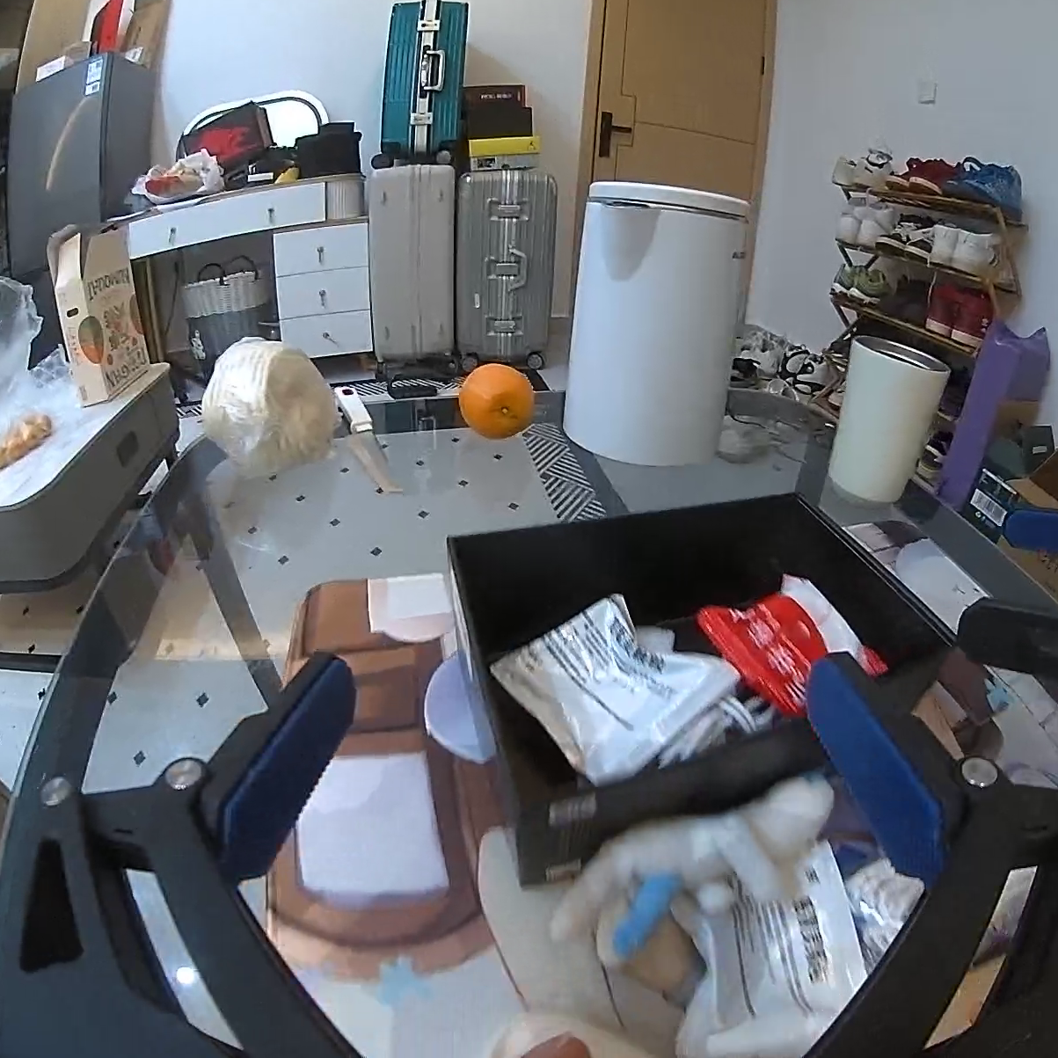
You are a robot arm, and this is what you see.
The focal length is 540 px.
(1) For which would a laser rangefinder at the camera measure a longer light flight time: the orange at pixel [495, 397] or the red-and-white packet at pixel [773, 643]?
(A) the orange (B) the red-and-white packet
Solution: (A)
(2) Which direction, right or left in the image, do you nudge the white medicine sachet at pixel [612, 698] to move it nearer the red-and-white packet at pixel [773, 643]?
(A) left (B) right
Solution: (B)
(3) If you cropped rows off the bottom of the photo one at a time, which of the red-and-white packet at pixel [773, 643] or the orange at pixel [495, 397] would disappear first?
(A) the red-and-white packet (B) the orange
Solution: (A)
